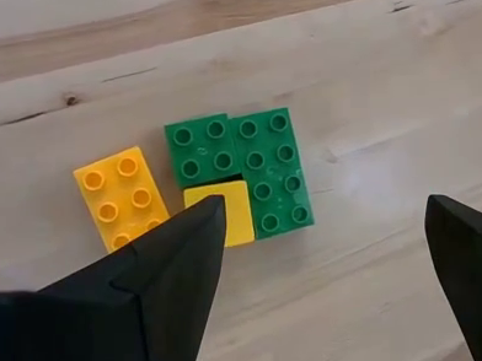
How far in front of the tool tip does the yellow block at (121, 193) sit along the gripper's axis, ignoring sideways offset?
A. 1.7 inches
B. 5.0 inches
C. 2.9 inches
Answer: C
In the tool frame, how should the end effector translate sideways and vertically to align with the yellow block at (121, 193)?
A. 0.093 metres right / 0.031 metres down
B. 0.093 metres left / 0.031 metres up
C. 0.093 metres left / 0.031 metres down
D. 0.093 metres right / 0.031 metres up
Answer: C
